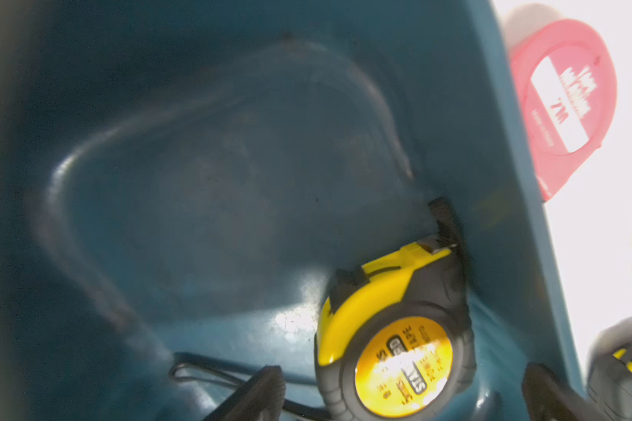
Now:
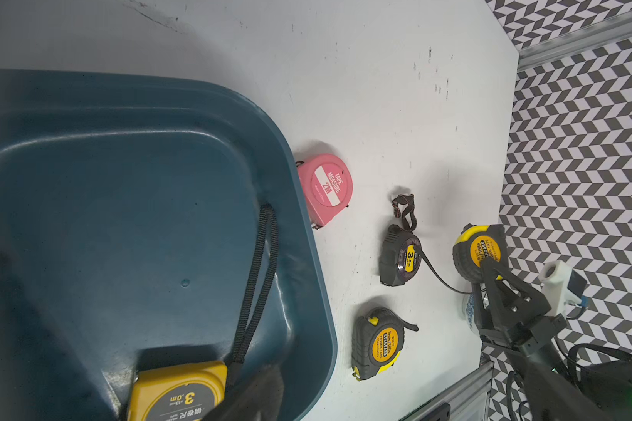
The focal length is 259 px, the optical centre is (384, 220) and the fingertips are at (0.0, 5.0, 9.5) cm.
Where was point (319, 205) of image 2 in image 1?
[542, 156]
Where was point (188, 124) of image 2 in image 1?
[274, 41]
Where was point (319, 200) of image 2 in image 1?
[542, 145]
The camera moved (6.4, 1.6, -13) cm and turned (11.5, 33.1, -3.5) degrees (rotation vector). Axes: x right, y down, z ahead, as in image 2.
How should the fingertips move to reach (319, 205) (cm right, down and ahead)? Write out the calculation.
Same point in image 1: (542, 156)
Lens distortion: small
Corrected for the turn = (542, 156) rotated by (-11.5, -33.1, 3.5) degrees = (376, 220)
Disparity in x = 376 - 319 = 57 px
Pixels from centre = 376 - 384 = -8 px
Depth = (focal length × move right - pixels from centre × move ahead) / disparity = (259 × 6.4 - (-8) × (-13)) / 57 = (1657.6 - 104) / 57 = 1553.6 / 57 = 27.3 cm
Right of the camera = (x - centre x) × depth / focal length = (319 - 384) × 27.3 / 259 = -6.9 cm
Down from the camera = (y - centre y) × depth / focal length = (205 - 220) × 27.3 / 259 = -1.6 cm
Offset = (right, down, depth) - fingertips = (-6.9, -1.6, 27.3) - (0.0, 5.0, 9.5) = (-6.9, -6.6, 17.8) cm
Would the fingertips close on that exact spot? no
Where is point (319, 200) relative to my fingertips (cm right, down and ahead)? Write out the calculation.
Same point in image 1: (542, 145)
Lens distortion: small
Corrected for the turn = (542, 145) rotated by (-11.5, -33.1, 3.5) degrees = (376, 211)
Disparity in x = 376 - 319 = 57 px
Pixels from centre = 376 - 384 = -8 px
Depth = (focal length × move right - pixels from centre × move ahead) / disparity = (259 × 6.4 - (-8) × (-13)) / 57 = (1657.6 - 104) / 57 = 1553.6 / 57 = 27.3 cm
Right of the camera = (x - centre x) × depth / focal length = (319 - 384) × 27.3 / 259 = -6.9 cm
Down from the camera = (y - centre y) × depth / focal length = (200 - 220) × 27.3 / 259 = -2.1 cm
Offset = (right, down, depth) - fingertips = (-6.9, -2.1, 27.3) - (0.0, 5.0, 9.5) = (-6.9, -7.1, 17.8) cm
Would the fingertips close on that exact spot? no
